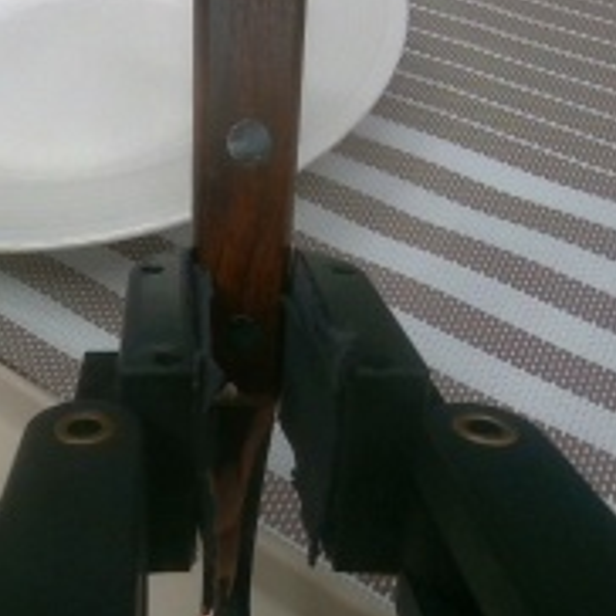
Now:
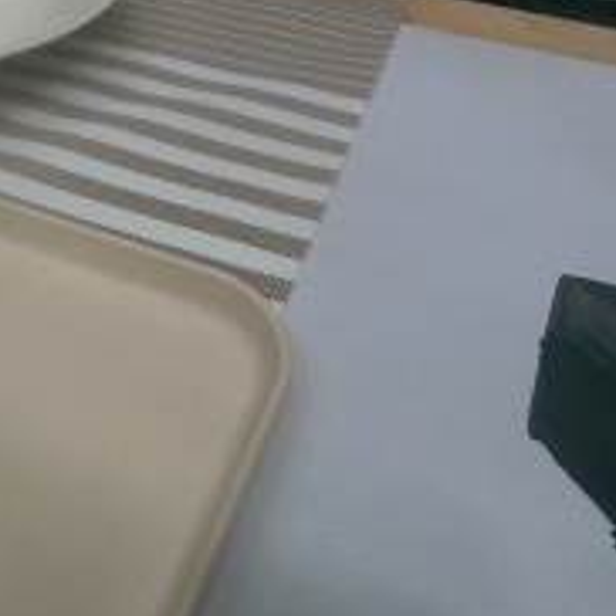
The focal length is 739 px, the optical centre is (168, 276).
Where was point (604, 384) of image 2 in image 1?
on the gripper
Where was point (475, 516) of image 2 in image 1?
out of view
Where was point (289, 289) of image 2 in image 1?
out of view
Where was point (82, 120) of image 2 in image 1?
hidden
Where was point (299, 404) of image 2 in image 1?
out of view
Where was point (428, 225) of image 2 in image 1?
out of view
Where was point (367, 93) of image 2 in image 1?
out of view
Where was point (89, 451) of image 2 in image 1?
out of view
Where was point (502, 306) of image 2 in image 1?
out of view
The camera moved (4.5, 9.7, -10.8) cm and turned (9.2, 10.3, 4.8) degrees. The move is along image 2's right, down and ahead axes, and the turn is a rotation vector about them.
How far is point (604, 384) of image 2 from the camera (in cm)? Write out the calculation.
In image 1: it moves with the camera, so can't triangulate
Estimated depth ≈ 7.9 cm
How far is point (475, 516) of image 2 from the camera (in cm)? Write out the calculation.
In image 1: out of view, so can't triangulate
Estimated depth ≈ 18.8 cm
